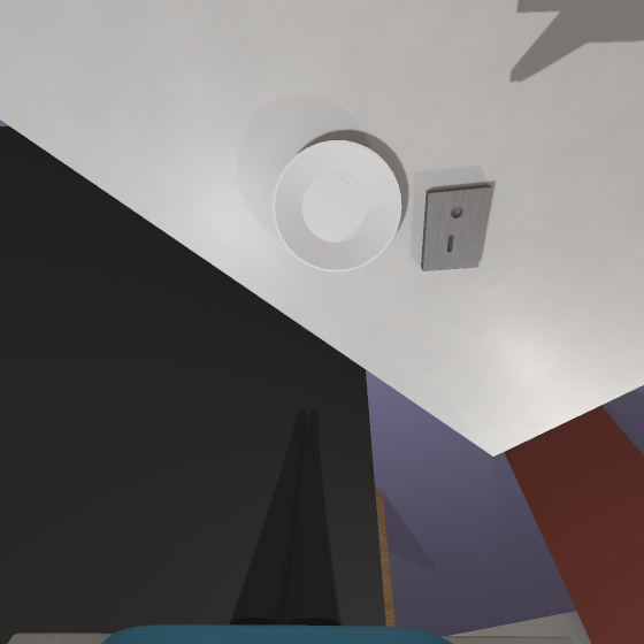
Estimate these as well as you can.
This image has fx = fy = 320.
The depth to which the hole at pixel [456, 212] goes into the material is 0.9 centimetres.
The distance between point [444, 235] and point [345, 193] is 12.9 centimetres.
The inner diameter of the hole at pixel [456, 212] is 1.3 centimetres.
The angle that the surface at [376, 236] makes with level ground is 33°.
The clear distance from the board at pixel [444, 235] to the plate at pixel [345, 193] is 3.2 centimetres.
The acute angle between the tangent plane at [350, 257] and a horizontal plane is 33°.
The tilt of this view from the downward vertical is 35°.
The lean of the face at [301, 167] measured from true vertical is 57°.
